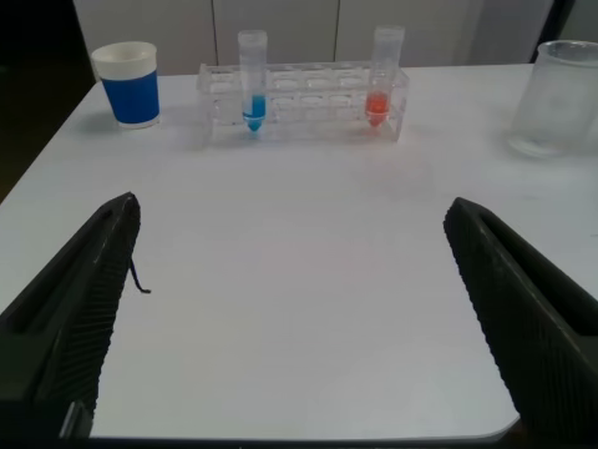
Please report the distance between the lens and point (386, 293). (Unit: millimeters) Looks like 319 millimeters.
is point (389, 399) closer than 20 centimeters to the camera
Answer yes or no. No.
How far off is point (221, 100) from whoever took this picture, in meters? I'd estimate 0.459 meters.
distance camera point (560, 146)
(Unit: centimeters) I'd estimate 47.5 centimeters.
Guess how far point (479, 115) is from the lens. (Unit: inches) 22.0 inches.
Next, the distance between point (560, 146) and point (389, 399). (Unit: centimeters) Straight line: 37.2 centimeters.
